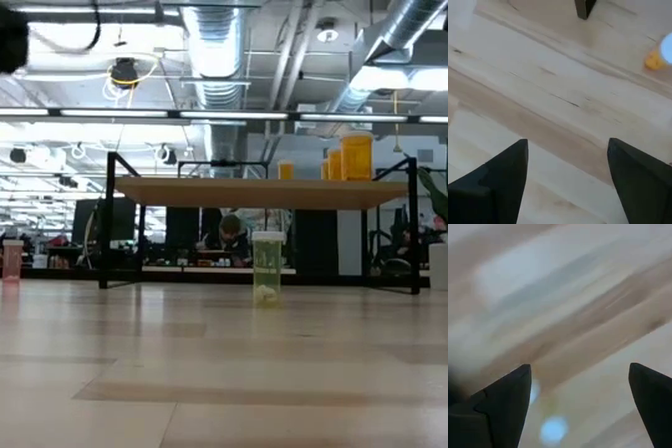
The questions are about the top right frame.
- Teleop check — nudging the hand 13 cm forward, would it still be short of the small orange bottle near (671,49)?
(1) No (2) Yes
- (1)
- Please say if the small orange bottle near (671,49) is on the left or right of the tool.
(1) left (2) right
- (2)
